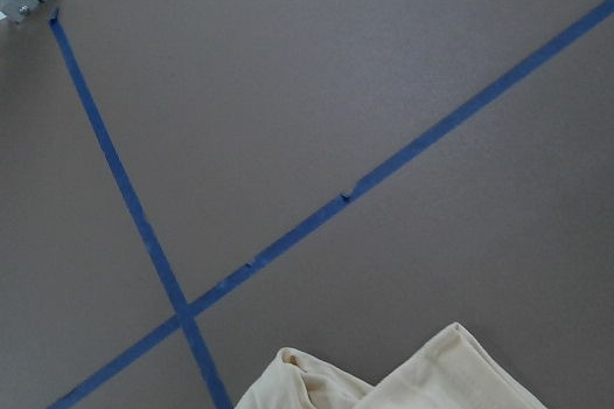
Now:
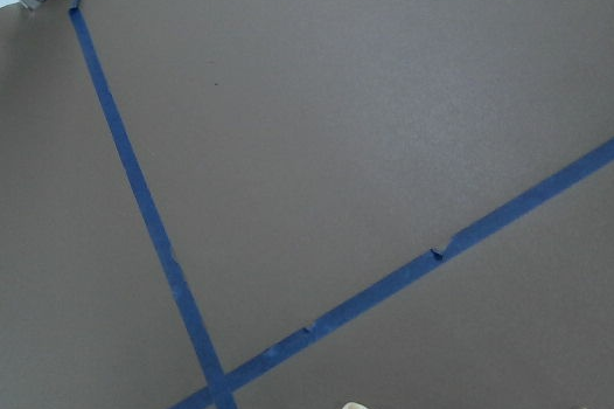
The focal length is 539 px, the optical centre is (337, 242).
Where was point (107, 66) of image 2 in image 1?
[84, 67]
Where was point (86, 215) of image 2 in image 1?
[75, 193]
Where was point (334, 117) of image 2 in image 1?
[267, 94]
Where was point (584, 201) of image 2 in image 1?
[456, 145]
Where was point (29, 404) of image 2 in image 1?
[42, 344]
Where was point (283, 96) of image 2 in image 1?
[226, 80]
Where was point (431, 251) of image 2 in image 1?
[340, 196]
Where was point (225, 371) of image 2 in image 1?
[188, 301]
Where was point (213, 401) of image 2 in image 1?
[180, 325]
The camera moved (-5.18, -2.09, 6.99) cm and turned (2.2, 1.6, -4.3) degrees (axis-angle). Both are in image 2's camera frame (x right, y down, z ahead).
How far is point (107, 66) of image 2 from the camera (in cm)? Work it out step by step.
Same point in image 1: (84, 67)
Lens distortion: small
With the camera's turn undone = (84, 67) rotated by (-2.2, -1.6, 4.3) degrees = (82, 68)
Disparity in x = 82 - 107 = -25 px
Pixels from centre = 82 - 337 = -255 px
Depth = (focal length * move right - pixels from centre * move ahead) / disparity = (539 * (-5.18) - (-255) * 6.99) / (-25) = (-2792.02 - (-1782.45)) / (-25) = -1009.57 / (-25) = 40.4 cm
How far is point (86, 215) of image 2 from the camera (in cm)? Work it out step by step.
Same point in image 1: (75, 193)
Lens distortion: small
With the camera's turn undone = (75, 193) rotated by (-2.2, -1.6, 4.3) degrees = (61, 193)
Disparity in x = 61 - 86 = -25 px
Pixels from centre = 61 - 337 = -276 px
Depth = (focal length * move right - pixels from centre * move ahead) / disparity = (539 * (-5.18) - (-276) * 6.99) / (-25) = (-2792.02 - (-1929.24)) / (-25) = -862.78 / (-25) = 34.5 cm
